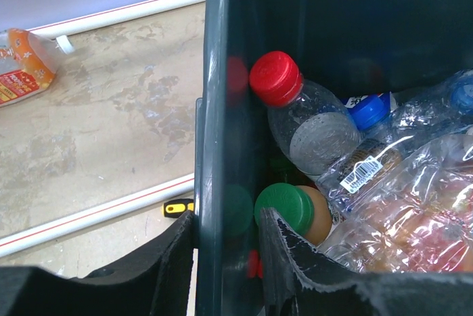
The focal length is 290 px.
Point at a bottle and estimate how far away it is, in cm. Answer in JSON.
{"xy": [9, 61], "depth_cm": 46.6}
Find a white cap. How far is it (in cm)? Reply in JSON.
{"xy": [67, 47], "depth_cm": 51.0}
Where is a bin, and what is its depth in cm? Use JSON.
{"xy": [370, 47], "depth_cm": 23.7}
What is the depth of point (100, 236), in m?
0.45
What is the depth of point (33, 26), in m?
0.55
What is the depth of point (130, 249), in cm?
44.5
